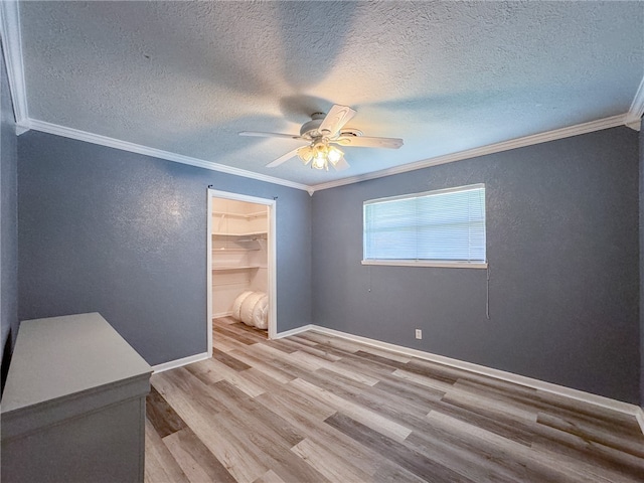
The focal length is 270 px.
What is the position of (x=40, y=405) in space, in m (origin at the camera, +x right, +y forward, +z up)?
(-1.01, 0.97, -0.59)

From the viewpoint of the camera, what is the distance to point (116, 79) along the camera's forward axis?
5.79ft

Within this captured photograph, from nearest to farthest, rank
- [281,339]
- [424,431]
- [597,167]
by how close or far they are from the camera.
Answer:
1. [424,431]
2. [597,167]
3. [281,339]

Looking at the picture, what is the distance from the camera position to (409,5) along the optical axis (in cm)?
124

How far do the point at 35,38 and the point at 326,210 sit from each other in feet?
11.8

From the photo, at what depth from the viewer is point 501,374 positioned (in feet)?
9.34

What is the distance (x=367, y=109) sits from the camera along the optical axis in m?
2.14

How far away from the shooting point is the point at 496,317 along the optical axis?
114 inches

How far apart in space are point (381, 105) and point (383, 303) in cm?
261

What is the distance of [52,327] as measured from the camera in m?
2.02

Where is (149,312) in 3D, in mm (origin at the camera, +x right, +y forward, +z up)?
(-1902, 2992, -782)

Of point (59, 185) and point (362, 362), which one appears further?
point (362, 362)

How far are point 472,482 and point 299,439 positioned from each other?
1102 mm

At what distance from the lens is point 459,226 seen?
3.20 metres

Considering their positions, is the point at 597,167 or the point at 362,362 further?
the point at 362,362

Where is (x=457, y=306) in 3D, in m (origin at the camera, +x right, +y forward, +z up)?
(1.58, 3.17, -0.76)

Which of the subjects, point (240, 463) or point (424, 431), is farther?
point (424, 431)

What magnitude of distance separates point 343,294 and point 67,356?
3337 mm

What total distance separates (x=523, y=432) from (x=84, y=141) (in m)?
4.51

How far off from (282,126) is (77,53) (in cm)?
136

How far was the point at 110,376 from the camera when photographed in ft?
3.84

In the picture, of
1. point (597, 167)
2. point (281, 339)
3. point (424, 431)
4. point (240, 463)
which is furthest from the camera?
point (281, 339)

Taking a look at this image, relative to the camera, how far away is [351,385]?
2.73m
